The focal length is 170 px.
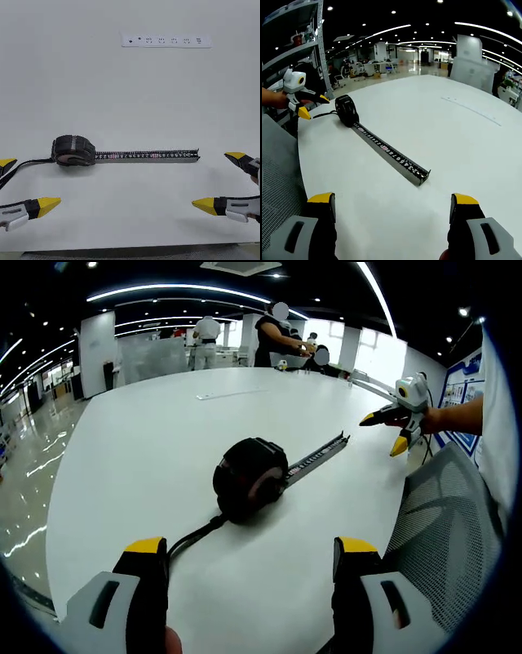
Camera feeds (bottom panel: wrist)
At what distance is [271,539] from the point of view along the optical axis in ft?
0.579

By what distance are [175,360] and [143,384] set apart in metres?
0.343

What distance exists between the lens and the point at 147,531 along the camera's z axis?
158 mm

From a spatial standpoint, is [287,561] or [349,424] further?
[349,424]

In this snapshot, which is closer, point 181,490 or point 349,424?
point 181,490

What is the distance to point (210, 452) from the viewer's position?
0.951ft

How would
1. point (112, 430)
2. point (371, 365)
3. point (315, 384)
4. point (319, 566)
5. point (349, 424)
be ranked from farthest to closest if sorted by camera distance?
point (371, 365)
point (315, 384)
point (349, 424)
point (112, 430)
point (319, 566)

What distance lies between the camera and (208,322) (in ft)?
6.020

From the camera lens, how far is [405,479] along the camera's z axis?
0.298 meters

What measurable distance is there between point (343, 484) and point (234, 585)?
22.3 cm

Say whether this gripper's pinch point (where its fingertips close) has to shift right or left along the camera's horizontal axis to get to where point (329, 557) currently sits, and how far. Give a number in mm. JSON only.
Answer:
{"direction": "right", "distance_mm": 76}

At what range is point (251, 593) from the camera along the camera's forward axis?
0.126 m

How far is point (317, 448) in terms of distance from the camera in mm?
343

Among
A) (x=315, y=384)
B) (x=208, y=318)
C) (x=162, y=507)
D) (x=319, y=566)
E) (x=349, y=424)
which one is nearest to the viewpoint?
(x=319, y=566)

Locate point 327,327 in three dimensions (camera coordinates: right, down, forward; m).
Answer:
(2.313, -4.460, 4.138)

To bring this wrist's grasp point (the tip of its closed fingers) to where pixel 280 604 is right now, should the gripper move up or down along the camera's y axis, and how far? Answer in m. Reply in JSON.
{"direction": "down", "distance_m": 0.074}

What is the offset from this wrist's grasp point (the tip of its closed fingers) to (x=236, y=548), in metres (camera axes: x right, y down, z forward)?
(-0.027, 0.034, 0.048)

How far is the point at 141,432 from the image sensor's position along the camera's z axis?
1.044 ft

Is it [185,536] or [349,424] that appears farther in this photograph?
[349,424]

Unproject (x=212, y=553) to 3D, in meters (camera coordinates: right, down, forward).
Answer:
(-0.046, 0.095, 0.155)

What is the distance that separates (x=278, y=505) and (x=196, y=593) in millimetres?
144

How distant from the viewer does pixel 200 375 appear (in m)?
0.842

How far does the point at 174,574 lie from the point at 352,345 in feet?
20.036

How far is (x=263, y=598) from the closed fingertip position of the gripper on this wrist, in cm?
6.9

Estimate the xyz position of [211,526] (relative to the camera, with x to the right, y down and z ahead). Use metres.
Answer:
(-0.051, 0.072, 0.177)

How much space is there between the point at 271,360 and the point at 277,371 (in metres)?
0.262

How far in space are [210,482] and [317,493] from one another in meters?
0.157
